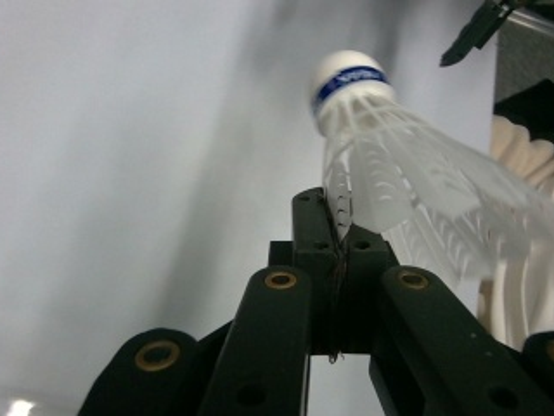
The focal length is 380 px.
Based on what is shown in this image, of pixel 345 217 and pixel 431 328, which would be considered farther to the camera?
pixel 345 217

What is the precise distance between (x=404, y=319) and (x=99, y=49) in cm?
28.7

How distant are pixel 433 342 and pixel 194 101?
0.247 meters

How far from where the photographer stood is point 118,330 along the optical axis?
0.222 meters

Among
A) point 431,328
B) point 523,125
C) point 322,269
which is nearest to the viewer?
point 431,328

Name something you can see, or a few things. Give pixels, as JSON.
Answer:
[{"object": "shuttlecock", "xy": [405, 163]}]

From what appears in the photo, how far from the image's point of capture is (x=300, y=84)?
28.4cm

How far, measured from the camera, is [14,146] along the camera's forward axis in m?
0.245

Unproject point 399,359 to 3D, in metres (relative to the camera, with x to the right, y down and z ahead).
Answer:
(0.023, 0.028, 0.069)

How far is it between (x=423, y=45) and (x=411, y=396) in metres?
0.313

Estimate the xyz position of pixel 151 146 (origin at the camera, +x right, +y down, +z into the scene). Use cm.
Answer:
(-8.4, -4.1, 25.6)

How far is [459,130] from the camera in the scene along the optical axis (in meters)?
0.291

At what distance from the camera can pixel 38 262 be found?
0.746 ft

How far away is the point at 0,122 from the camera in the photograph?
0.248 meters

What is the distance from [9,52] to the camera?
0.859ft

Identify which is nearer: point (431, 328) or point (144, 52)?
point (431, 328)

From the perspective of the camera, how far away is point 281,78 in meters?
0.283

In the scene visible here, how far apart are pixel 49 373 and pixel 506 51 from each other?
1.409 m
